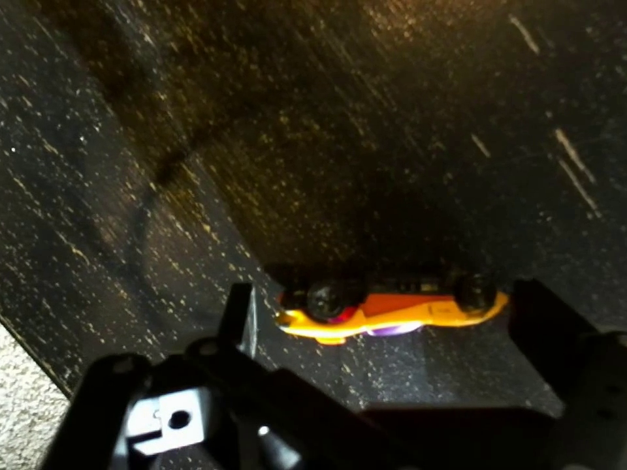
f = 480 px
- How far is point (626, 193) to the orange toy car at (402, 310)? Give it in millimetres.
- About 90 mm
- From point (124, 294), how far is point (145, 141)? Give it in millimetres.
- About 55 mm
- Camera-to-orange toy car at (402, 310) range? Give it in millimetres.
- About 150 mm
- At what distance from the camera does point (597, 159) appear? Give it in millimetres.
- About 167 mm
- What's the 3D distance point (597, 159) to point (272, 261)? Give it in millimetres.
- About 117 mm
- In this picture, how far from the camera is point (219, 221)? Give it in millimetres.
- About 167 mm
